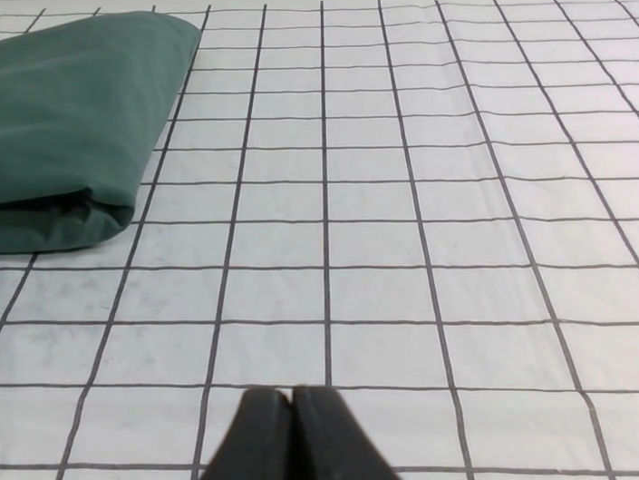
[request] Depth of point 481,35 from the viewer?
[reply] 636mm
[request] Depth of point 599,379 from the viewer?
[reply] 329mm
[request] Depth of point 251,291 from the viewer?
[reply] 375mm
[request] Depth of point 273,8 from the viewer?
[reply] 692mm
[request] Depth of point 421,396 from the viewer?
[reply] 320mm
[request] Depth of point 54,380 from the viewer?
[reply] 327mm
